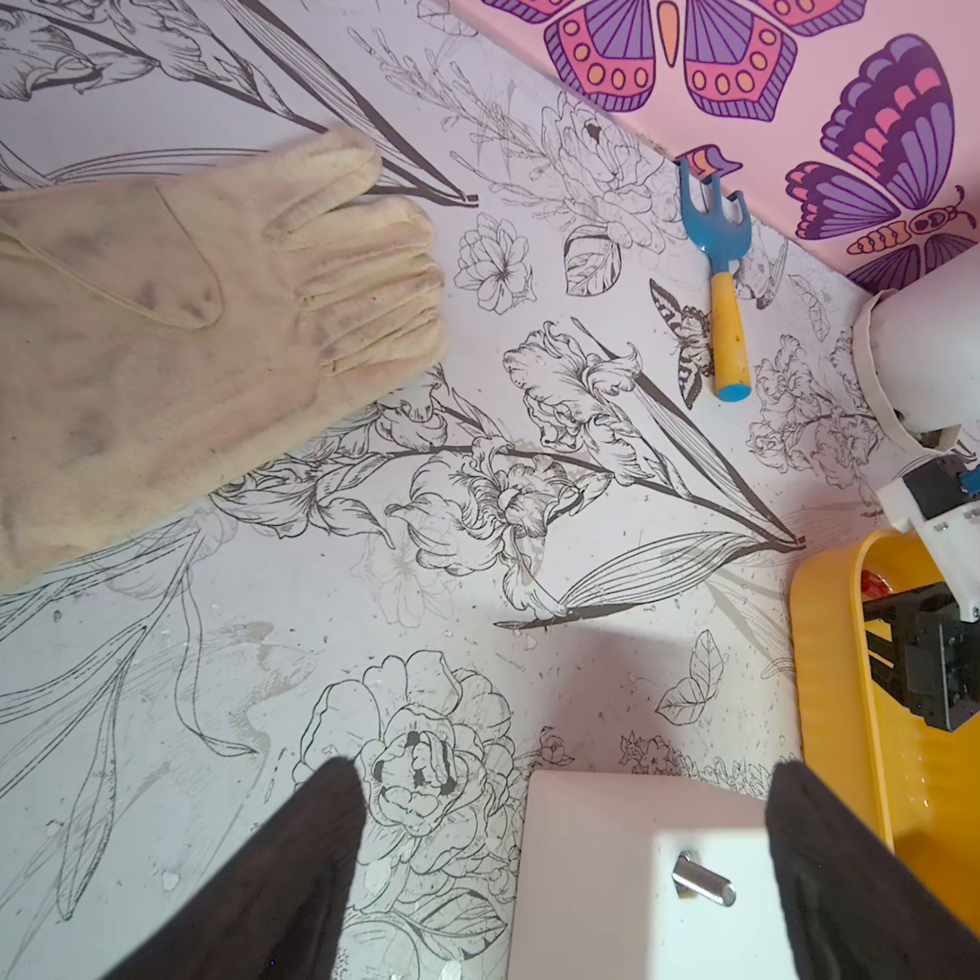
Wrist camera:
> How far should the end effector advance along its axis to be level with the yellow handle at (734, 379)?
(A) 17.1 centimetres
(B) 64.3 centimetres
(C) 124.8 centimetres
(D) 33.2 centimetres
(D)
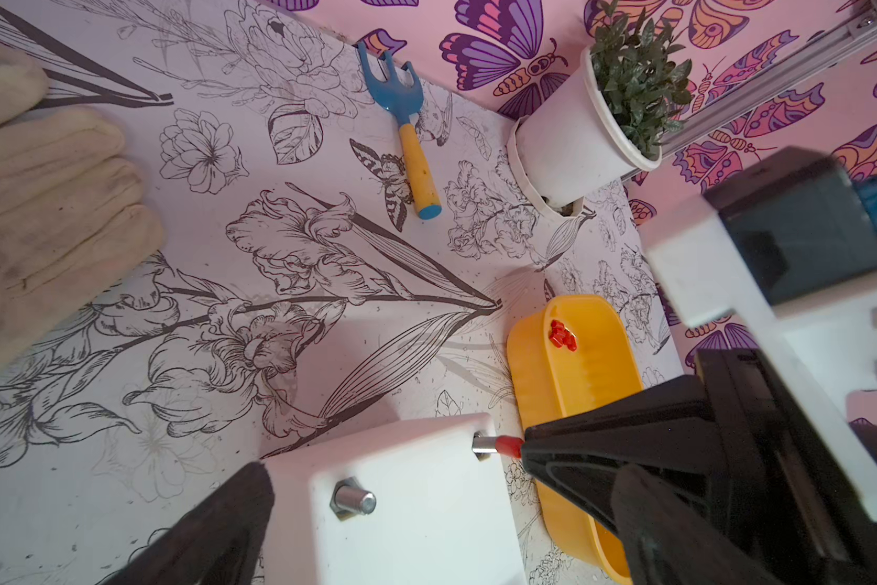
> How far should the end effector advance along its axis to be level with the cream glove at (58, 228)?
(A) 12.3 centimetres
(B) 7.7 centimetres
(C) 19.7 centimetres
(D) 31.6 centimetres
(A)
